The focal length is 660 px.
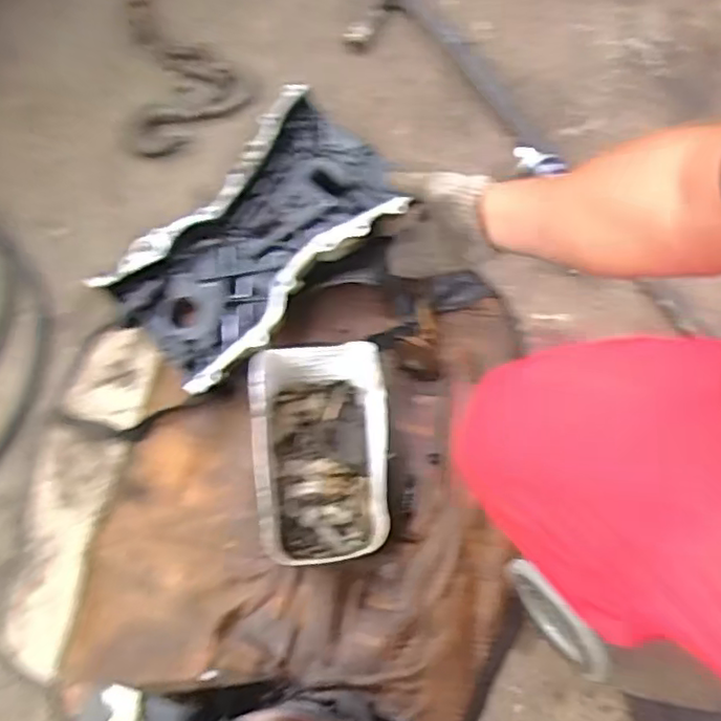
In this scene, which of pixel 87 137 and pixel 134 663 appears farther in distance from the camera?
pixel 87 137

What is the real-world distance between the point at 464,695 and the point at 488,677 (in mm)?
32

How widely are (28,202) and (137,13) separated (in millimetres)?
370

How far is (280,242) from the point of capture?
2.594ft

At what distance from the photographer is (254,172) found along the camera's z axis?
0.796 m

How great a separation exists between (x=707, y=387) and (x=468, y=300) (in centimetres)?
41.9

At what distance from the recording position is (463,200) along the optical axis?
626 millimetres

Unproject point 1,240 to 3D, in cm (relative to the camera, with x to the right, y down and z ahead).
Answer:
(-45.4, -15.2, 84.0)

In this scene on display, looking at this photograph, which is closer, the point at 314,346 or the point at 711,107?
the point at 314,346

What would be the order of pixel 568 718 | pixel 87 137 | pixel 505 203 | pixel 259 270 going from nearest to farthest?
1. pixel 505 203
2. pixel 568 718
3. pixel 259 270
4. pixel 87 137

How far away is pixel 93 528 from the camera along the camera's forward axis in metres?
0.685

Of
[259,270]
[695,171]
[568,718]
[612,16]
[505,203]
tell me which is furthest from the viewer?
[612,16]

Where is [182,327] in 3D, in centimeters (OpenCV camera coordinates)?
(-20.4, -3.8, 76.3)

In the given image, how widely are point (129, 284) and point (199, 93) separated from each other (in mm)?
311

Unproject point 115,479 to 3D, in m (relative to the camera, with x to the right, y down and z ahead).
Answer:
(-0.262, 0.127, 0.711)

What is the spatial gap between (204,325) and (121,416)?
138 mm

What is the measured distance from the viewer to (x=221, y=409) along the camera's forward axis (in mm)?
754

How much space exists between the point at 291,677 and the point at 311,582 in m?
0.091

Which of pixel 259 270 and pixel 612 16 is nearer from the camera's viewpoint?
pixel 259 270

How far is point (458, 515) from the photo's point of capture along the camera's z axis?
0.689 m

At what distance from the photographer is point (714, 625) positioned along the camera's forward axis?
36.8cm

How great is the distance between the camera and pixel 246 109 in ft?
3.017

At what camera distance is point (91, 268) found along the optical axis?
84.8 centimetres
